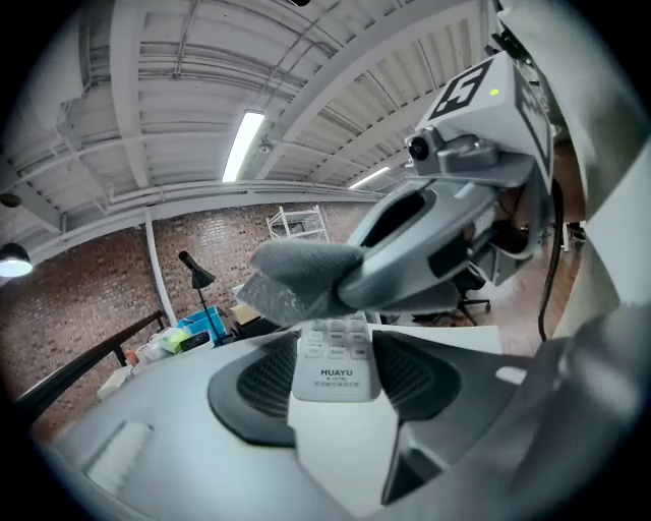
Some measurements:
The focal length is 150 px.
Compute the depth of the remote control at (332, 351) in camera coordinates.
Roughly 0.2 feet.
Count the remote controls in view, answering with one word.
One
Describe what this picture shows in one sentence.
A wide-angle view from a gripper shows a light-coloured remote control with HUAYU printed on it between dark ribbed pads, with another robotic gripper holding grey material above it in a room with brick walls and a white beamed ceiling.
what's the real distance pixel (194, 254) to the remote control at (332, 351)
Estimated: 9.5 feet.
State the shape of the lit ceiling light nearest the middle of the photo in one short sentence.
It is a long, thin rectangle.
